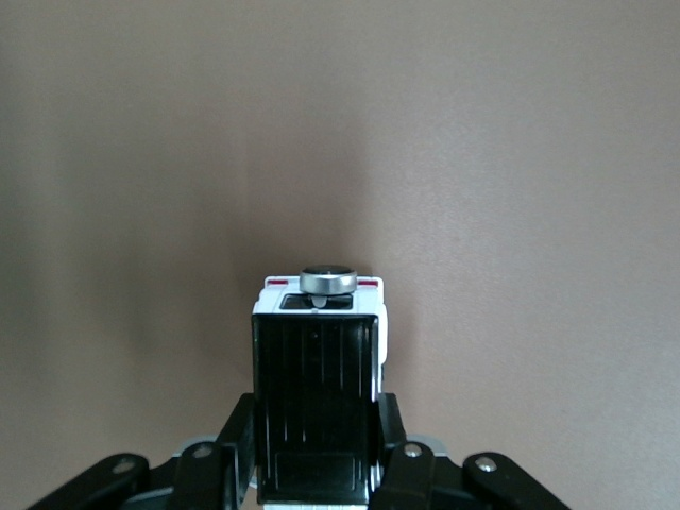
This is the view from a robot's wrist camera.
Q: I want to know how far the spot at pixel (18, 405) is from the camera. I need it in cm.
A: 19.3 centimeters
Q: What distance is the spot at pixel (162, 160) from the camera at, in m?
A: 0.175 meters
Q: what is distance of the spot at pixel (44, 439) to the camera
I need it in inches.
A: 7.7 inches
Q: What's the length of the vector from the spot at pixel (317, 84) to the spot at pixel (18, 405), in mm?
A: 202 millimeters
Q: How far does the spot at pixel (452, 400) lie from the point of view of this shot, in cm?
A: 18.5 centimeters
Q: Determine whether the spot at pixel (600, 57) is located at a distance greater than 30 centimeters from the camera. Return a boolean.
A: false
